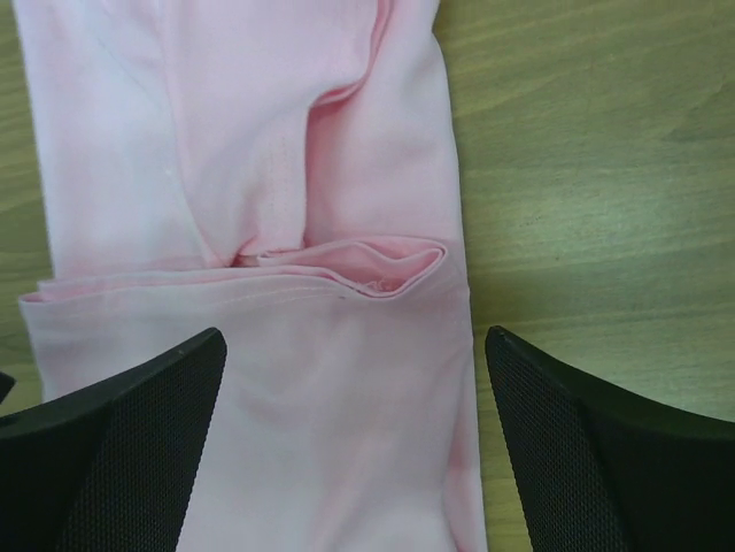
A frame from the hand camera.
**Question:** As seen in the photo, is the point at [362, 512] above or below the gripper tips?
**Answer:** In the photo, the point at [362, 512] is below the gripper tips.

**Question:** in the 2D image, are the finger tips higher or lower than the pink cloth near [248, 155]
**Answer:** In the 2D image, the finger tips appear lower than the pink cloth near [248, 155].

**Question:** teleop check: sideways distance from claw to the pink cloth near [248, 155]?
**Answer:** 1.8 in to the left to line up with the pink cloth near [248, 155].

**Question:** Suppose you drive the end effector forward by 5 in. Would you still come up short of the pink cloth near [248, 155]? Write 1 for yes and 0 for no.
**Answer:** 0

